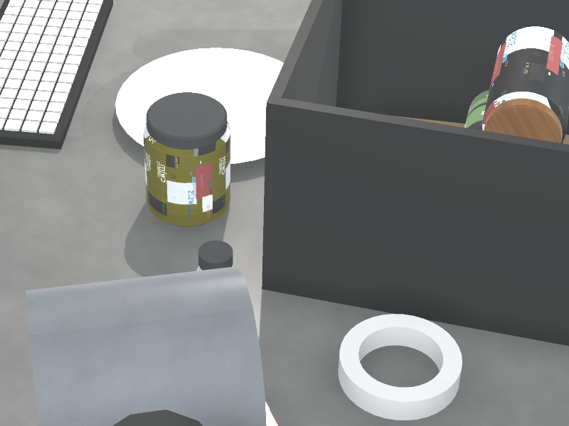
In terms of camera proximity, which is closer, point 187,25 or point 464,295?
point 464,295

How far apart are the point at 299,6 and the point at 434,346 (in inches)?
24.68

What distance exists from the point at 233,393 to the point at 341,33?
34.49 inches

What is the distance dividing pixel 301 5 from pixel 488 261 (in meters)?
0.603

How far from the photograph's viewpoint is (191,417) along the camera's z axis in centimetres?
68.4

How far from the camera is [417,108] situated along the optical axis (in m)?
1.548

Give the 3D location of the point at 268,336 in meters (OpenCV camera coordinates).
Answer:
(-0.015, 0.115, 1.319)

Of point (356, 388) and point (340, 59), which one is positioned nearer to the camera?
point (356, 388)

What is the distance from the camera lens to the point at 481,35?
147.1 centimetres

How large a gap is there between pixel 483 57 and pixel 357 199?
30.0 centimetres

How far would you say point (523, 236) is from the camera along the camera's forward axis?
125.2 cm

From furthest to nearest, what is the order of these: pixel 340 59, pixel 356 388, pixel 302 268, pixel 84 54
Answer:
pixel 84 54, pixel 340 59, pixel 302 268, pixel 356 388

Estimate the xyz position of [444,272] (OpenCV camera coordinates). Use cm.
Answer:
(14.7, 5.5, 130.1)

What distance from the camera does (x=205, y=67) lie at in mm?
1642

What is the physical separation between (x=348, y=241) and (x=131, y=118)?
36.1 centimetres

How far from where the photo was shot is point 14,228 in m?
1.428

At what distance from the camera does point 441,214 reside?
4.130 feet

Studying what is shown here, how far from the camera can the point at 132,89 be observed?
1.596 m

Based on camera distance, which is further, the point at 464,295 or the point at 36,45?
the point at 36,45

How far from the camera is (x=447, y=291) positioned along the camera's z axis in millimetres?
1314

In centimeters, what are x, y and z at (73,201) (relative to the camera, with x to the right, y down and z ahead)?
(-21.8, -1.2, 146.4)

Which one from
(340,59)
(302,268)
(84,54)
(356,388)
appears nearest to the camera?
(356,388)

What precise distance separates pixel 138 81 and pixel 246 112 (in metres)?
0.130
